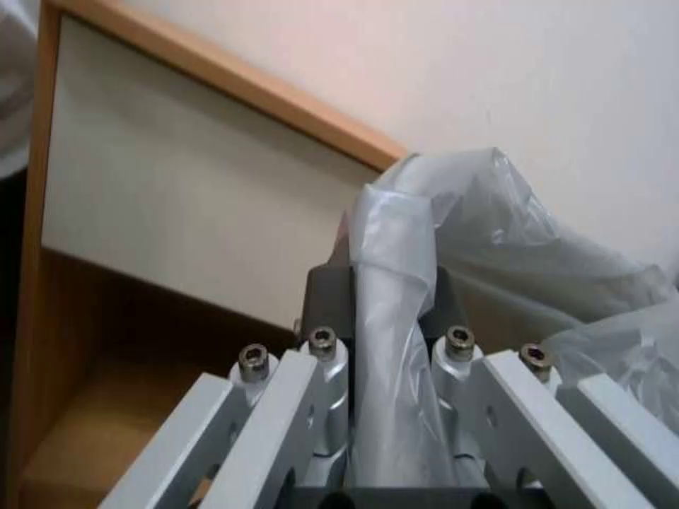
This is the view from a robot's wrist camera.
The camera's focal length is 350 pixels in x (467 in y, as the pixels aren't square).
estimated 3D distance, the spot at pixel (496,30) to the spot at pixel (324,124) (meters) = 0.486
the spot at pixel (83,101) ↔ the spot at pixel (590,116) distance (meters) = 0.806
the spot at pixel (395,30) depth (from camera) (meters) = 0.576
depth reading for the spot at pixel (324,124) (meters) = 0.273
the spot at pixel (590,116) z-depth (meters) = 0.668
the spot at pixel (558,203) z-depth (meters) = 0.709
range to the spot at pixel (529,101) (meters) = 0.643
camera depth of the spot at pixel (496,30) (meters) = 0.600
